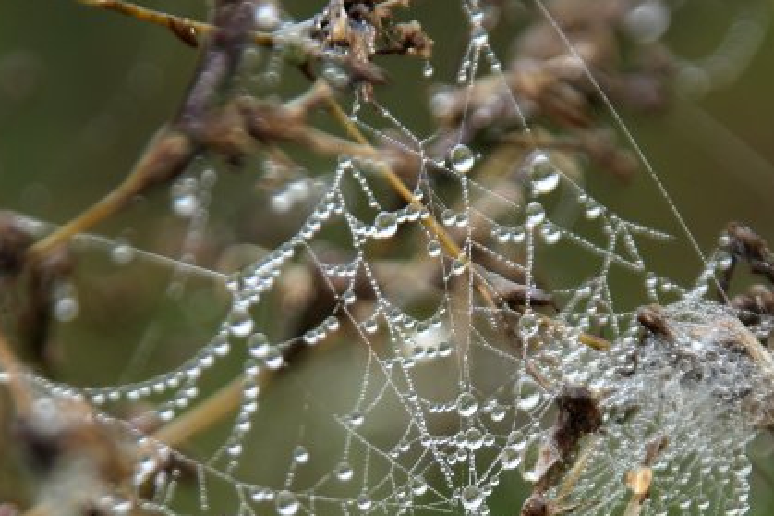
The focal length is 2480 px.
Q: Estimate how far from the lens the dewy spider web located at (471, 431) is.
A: 20.1 cm
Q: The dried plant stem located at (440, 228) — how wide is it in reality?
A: 0.1 cm
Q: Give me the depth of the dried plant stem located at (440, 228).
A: 18.3 cm
